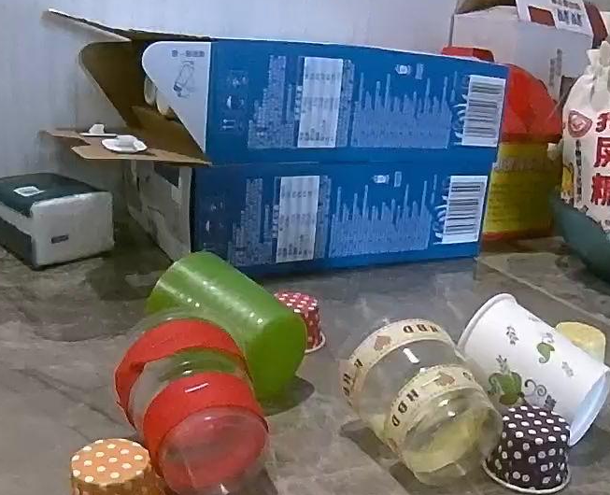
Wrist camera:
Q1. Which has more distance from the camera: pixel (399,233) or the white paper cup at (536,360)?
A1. pixel (399,233)

